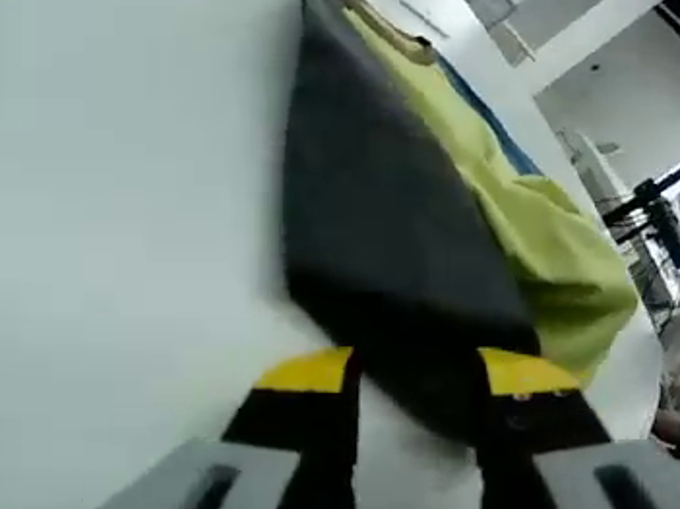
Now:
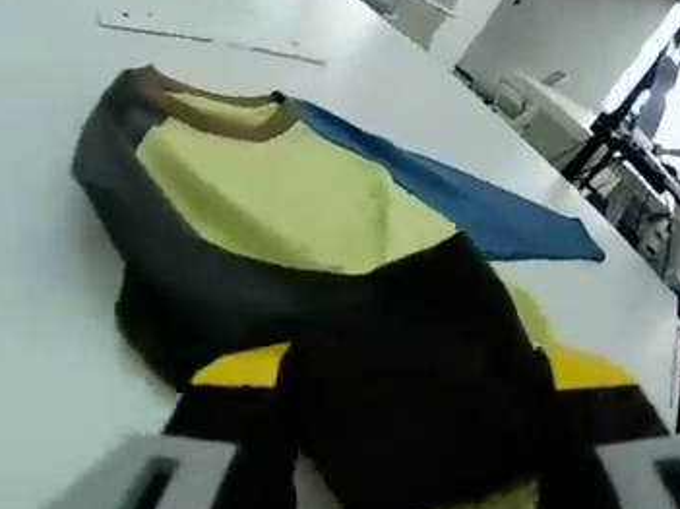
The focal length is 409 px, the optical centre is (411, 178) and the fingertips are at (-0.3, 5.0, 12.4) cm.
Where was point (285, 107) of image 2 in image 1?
[427, 50]
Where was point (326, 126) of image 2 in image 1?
[453, 78]
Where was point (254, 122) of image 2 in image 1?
[408, 48]
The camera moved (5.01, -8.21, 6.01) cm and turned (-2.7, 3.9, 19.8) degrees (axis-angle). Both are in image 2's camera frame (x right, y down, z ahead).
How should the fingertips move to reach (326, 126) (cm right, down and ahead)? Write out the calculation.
In image 1: (453, 78)
Lens distortion: small
With the camera's turn undone = (453, 78) rotated by (2.7, -3.9, -19.8) degrees = (386, 54)
Disparity in y = 54 - 126 = -72 px
Pixels from centre = 54 - 178 = -124 px
Depth = (focal length * move down - pixels from centre * move ahead) / disparity = (409 * (-8.21) - (-124) * 6.01) / (-72) = (-3357.89 - (-745.24)) / (-72) = -2612.65 / (-72) = 36.3 cm
Right of the camera ≈ -7.7 cm
Down from the camera ≈ -4.7 cm
Offset = (right, down, depth) - fingertips = (-7.7, -4.7, 36.3) - (-0.3, 5.0, 12.4) = (-7.4, -9.7, 23.9) cm
Between the fingers? no
